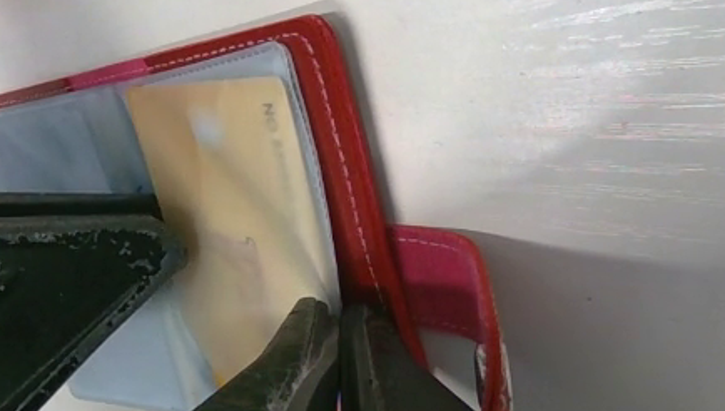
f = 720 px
which one closer to camera, pixel (386, 164) or pixel (677, 329)?

Pixel (677, 329).

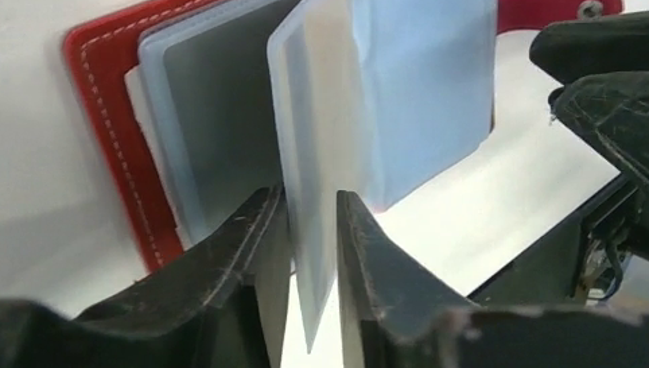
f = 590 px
which one closer to camera, pixel (434, 281) or pixel (589, 173)?

Pixel (434, 281).

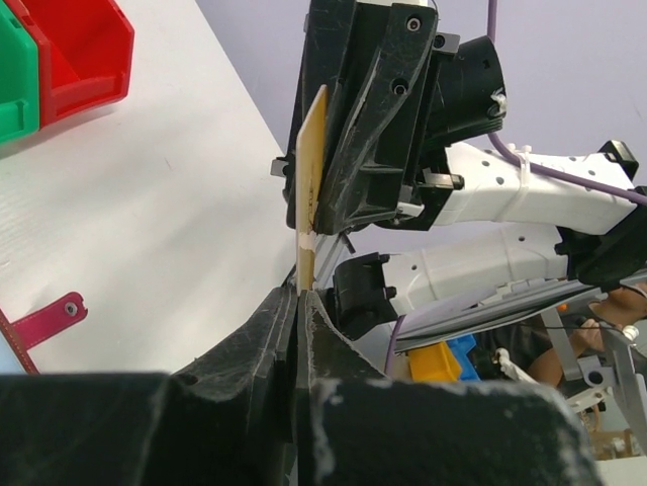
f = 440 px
which one closer to camera, pixel (608, 346) or pixel (562, 182)?

Pixel (562, 182).

